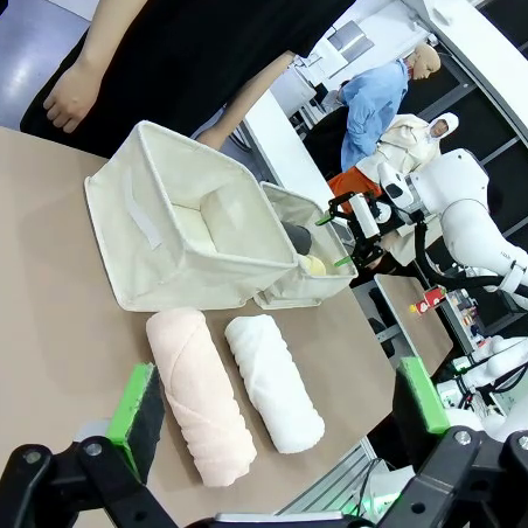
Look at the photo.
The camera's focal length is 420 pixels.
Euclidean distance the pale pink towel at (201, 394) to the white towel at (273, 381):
0.152 metres
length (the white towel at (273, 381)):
0.215 metres
